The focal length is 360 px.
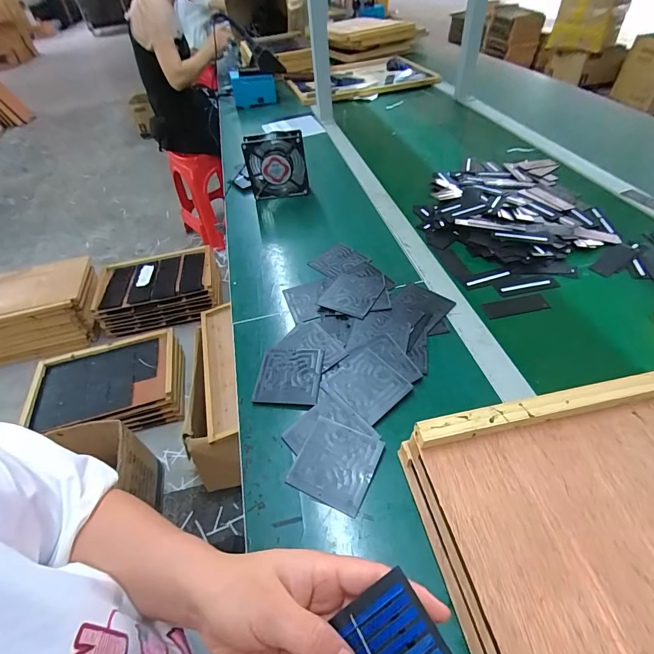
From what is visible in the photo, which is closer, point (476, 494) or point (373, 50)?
point (476, 494)

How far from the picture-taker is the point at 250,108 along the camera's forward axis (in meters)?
1.288

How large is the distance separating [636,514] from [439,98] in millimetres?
1163

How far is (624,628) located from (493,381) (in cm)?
23.7

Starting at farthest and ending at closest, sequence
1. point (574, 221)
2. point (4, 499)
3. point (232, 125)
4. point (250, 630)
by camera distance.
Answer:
point (232, 125) > point (574, 221) > point (4, 499) > point (250, 630)

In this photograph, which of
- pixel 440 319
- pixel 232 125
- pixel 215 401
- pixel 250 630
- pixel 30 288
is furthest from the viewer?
pixel 30 288

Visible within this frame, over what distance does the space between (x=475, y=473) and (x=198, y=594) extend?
0.757 ft

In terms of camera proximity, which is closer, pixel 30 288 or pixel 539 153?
pixel 539 153

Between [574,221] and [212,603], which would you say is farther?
[574,221]

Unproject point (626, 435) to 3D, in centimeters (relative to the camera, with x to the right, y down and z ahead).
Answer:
(27.4, 9.9, 33.2)

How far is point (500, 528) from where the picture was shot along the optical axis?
0.284 metres

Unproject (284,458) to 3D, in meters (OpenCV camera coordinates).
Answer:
(-0.045, 0.142, 0.392)

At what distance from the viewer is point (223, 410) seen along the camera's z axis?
98.4 cm

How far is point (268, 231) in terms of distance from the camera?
0.741 metres

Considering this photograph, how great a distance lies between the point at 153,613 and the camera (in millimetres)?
270

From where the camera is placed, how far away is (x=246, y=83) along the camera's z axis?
4.053ft

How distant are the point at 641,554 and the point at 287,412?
33.1cm

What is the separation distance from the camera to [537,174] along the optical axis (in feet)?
2.553

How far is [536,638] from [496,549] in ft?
0.172

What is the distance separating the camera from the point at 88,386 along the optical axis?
1.200m

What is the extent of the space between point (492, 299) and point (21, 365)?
1.657m

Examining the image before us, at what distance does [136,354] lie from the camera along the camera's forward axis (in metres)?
1.289

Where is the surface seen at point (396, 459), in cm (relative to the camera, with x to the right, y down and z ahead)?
(7.1, 13.7, 37.4)
